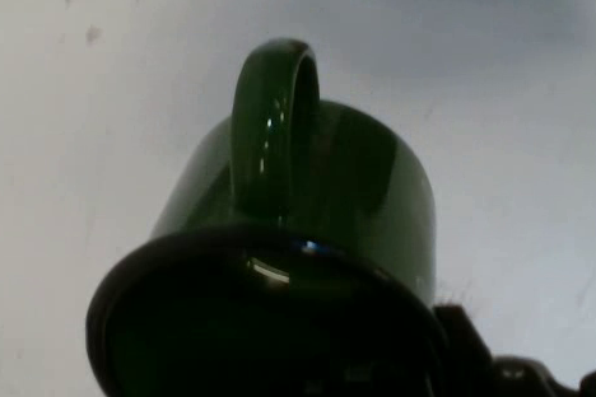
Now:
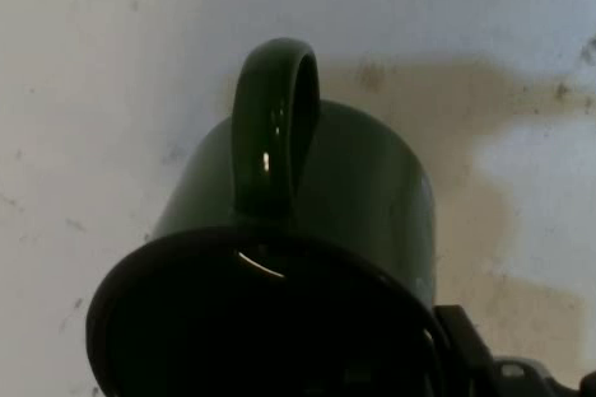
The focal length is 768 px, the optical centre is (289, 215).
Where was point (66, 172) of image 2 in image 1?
[59, 370]
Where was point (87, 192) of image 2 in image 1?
[73, 385]
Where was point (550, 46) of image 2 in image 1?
hidden
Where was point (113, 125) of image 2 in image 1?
hidden
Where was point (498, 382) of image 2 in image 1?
on the gripper
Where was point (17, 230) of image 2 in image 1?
out of view
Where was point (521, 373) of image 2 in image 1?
on the gripper
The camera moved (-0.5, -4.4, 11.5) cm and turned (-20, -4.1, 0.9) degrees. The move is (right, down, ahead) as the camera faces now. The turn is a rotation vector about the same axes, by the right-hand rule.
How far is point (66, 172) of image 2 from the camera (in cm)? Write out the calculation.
Same point in image 1: (59, 370)
Lens distortion: small
With the camera's turn undone = (59, 370) rotated by (20, 4.1, -0.9) degrees = (120, 102)
Parallax in y = 102 - 172 = -70 px
Pixels from centre = 102 - 215 = -113 px
Depth = (focal length * move down - pixels from centre * move ahead) / parallax = (768 * (-4.4) - (-113) * 11.5) / (-70) = (-3379.2 - (-1299.5)) / (-70) = -2079.7 / (-70) = 29.7 cm
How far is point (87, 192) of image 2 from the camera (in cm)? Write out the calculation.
Same point in image 1: (73, 385)
Lens distortion: small
With the camera's turn undone = (73, 385) rotated by (20, 4.1, -0.9) degrees = (135, 116)
Parallax in y = 116 - 192 = -76 px
Pixels from centre = 116 - 215 = -99 px
Depth = (focal length * move down - pixels from centre * move ahead) / parallax = (768 * (-4.4) - (-99) * 11.5) / (-76) = (-3379.2 - (-1138.5)) / (-76) = -2240.7 / (-76) = 29.5 cm
